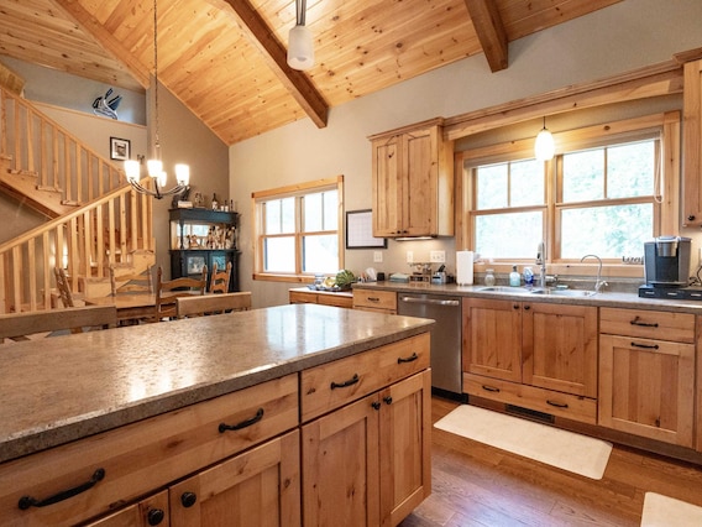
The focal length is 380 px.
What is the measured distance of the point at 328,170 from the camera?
489 cm

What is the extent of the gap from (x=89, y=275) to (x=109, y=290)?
0.25 meters

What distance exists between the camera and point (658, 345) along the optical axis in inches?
88.5

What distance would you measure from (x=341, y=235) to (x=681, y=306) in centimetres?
333

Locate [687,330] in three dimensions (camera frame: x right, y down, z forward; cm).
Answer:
(196, 39, 217)

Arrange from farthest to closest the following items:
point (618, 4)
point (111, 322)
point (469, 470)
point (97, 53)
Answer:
point (97, 53) > point (618, 4) > point (469, 470) > point (111, 322)

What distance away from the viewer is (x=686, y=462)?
7.35 feet

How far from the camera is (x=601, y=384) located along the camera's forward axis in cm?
245

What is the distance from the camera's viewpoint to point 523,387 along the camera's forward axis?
279cm

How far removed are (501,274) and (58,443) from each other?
3.48 metres

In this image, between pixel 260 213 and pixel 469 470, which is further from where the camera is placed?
pixel 260 213

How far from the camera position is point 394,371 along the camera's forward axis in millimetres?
1556

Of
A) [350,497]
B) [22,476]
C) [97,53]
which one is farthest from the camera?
[97,53]

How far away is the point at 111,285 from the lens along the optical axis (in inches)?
158

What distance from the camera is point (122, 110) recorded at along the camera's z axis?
20.3 feet

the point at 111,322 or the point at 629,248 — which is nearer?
the point at 111,322

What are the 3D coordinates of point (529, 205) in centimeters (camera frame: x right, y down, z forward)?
(165, -53, 346)

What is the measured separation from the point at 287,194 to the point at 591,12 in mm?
3965

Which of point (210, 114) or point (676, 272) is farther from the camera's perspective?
point (210, 114)

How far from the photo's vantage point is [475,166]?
12.2 ft

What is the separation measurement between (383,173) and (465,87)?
3.66 ft

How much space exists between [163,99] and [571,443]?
6507 mm

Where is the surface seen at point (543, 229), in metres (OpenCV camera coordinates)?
(1.74, -0.31, 3.39)
